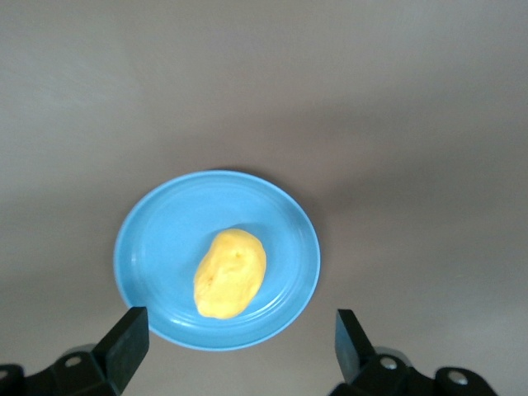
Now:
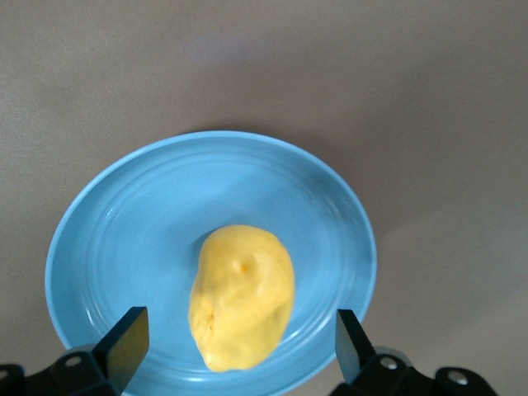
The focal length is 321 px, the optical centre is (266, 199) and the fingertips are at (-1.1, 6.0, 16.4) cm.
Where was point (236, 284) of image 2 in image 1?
[231, 263]
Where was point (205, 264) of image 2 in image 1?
[215, 247]
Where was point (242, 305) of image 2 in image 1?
[231, 275]
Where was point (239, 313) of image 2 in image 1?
[229, 279]
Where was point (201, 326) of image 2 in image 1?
[203, 283]
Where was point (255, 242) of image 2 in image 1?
[248, 242]
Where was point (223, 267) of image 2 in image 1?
[226, 251]
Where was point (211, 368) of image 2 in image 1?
[200, 311]
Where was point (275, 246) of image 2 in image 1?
[259, 247]
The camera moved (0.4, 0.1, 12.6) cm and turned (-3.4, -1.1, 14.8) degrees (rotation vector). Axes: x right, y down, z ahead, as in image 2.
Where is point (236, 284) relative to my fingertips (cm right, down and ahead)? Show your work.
Same point in image 1: (231, 263)
Lens distortion: small
With the camera's turn undone = (231, 263) rotated by (3.4, 1.1, -14.8) degrees = (252, 249)
Shift in y = 249 - 284 = -35 px
Pixels from centre = 249 - 199 = 50 px
Depth = (focal length * move down - pixels from centre * move ahead) / shift = (321 * 0.1 - 50 * 12.6) / (-35) = (32.1 - 630) / (-35) = -597.9 / (-35) = 17.1 cm
Right of the camera = (x - centre x) * depth / focal length = (236 - 266) * 17.1 / 321 = -1.6 cm
Down from the camera = (y - centre y) * depth / focal length = (284 - 199) * 17.1 / 321 = 4.5 cm
From the fingertips = (right, down, depth) - fingertips = (-1.6, 4.5, 17.1) - (-1.1, 6.0, 16.4) = (-0.5, -1.5, 0.7) cm
Would the fingertips close on that exact spot? maybe
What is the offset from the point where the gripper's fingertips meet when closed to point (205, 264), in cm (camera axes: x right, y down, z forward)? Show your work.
Same point in image 1: (215, 247)
Lens distortion: small
With the camera's turn undone = (215, 247) rotated by (3.4, 1.1, -14.8) degrees = (233, 238)
Shift in x = 233 - 205 = 28 px
Pixels from centre = 233 - 266 = -33 px
Depth = (focal length * move right - pixels from centre * move ahead) / shift = (321 * 0.4 - (-33) * 12.6) / 28 = (128.4 - (-415.8)) / 28 = 544.2 / 28 = 19.4 cm
Right of the camera = (x - centre x) * depth / focal length = (205 - 266) * 19.4 / 321 = -3.7 cm
Down from the camera = (y - centre y) * depth / focal length = (264 - 199) * 19.4 / 321 = 3.9 cm
From the fingertips = (right, down, depth) - fingertips = (-3.7, 3.9, 19.4) - (-1.1, 6.0, 16.4) = (-2.6, -2.1, 3.0) cm
Would the fingertips close on that exact spot? no
